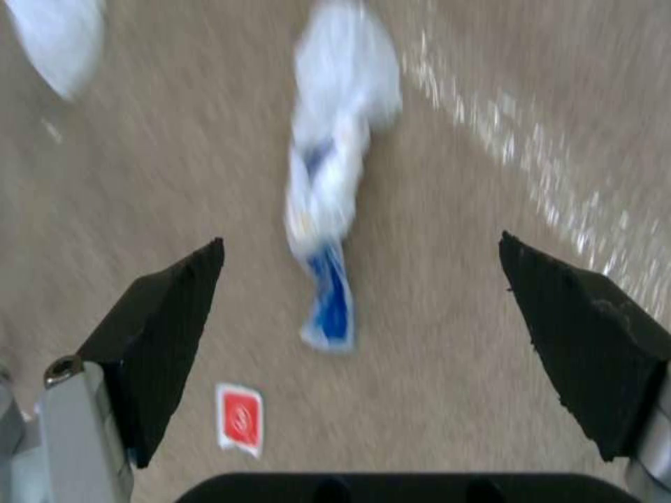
white-and-blue wrapper (x, y):
column 329, row 209
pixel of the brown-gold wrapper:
Not in the image.
